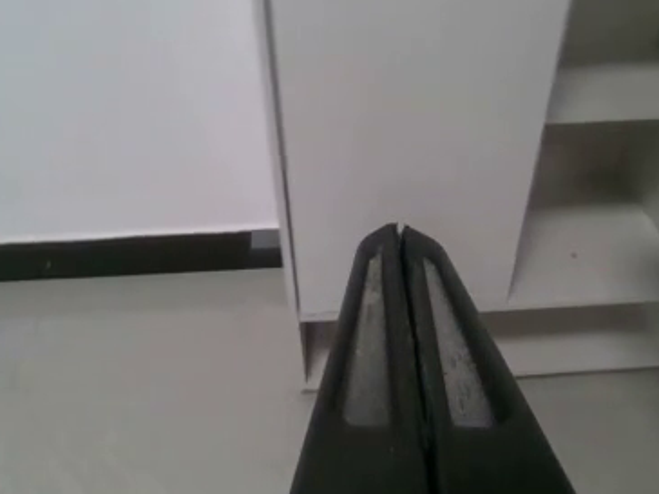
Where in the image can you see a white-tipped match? no white-tipped match in this image
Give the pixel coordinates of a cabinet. (428, 102)
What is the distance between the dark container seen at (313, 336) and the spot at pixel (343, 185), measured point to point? not in frame
